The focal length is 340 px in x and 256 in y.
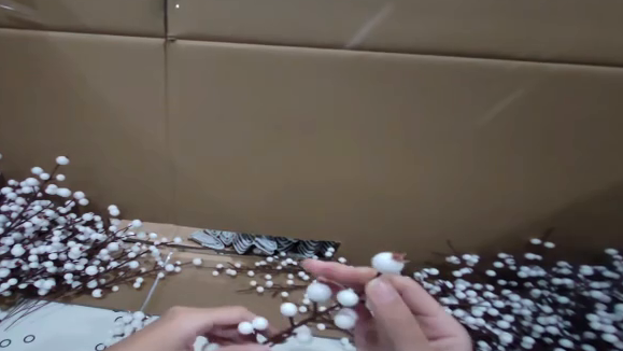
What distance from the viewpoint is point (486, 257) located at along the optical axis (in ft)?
2.069

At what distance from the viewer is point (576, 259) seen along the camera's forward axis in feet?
2.046

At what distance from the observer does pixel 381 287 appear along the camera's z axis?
19.7 cm

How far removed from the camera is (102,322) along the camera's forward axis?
39.2 cm

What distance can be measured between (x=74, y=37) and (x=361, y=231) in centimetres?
53.0

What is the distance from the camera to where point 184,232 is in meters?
0.652

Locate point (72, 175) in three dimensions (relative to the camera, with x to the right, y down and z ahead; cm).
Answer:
(-37.1, -0.5, 46.0)

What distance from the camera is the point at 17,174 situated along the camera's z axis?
459 mm

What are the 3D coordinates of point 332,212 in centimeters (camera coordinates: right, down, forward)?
(2.9, 7.8, 54.5)

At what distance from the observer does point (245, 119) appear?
0.454 m

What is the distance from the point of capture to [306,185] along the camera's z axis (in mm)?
514

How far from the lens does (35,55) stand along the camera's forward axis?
0.372 m

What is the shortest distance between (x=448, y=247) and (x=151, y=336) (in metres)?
0.503

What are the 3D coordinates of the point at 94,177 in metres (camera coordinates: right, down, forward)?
(-0.335, 0.001, 0.468)
